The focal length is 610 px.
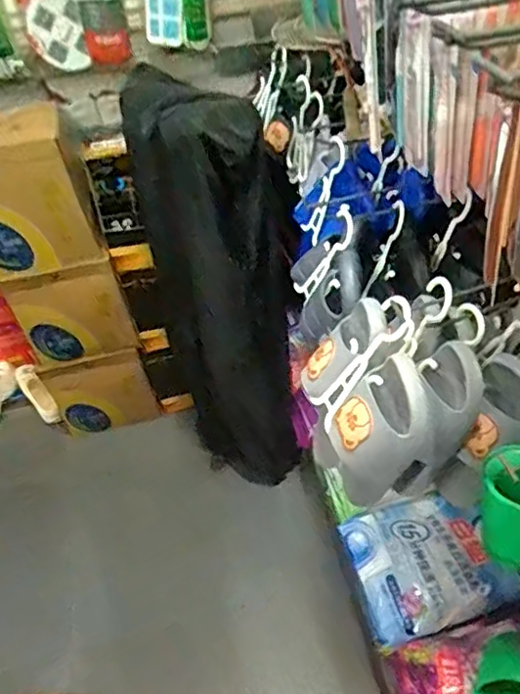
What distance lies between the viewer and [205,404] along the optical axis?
186.0 cm

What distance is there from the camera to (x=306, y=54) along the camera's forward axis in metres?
1.39

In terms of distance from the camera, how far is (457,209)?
3.108ft

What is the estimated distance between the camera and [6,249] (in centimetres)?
148.9

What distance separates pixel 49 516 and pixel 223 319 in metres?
0.96

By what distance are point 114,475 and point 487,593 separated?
4.107ft

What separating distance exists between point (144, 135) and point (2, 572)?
1563 mm

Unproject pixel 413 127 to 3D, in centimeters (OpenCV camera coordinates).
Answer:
(18.8, -26.2, 76.5)

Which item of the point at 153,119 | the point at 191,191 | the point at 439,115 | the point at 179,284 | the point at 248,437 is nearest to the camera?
the point at 439,115

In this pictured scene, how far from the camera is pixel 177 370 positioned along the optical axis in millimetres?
1842

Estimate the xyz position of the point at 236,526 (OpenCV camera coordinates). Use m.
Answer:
(-0.077, 0.578, 1.918)

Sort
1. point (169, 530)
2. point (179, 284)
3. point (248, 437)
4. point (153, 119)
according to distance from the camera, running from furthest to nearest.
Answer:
point (169, 530), point (248, 437), point (179, 284), point (153, 119)

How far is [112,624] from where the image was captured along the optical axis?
6.620 feet

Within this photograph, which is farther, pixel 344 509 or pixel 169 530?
pixel 169 530

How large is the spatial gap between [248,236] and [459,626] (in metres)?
0.94

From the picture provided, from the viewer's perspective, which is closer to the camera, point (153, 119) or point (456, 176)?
point (456, 176)

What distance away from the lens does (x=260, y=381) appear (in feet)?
5.73

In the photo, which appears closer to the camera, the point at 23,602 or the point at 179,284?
the point at 179,284

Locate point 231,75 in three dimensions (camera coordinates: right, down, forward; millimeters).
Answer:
(-64, -639, 1556)

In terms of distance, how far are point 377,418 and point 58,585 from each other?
5.747 ft

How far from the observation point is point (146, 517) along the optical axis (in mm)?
2029

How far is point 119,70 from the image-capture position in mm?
1523

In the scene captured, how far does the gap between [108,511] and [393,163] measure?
1459 millimetres
